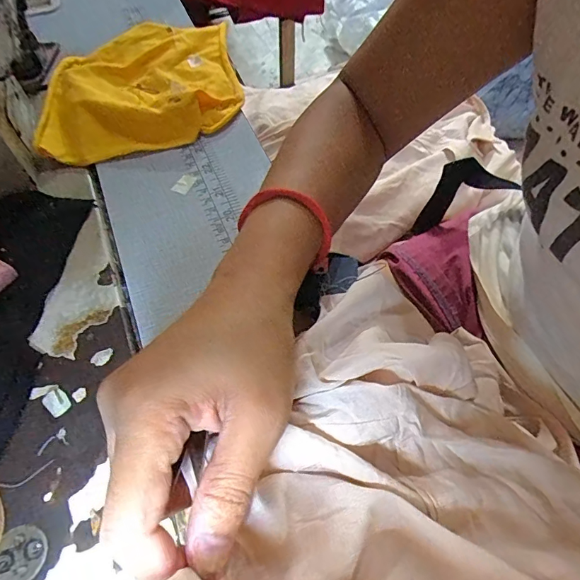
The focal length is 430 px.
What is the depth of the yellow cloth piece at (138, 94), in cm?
36.6
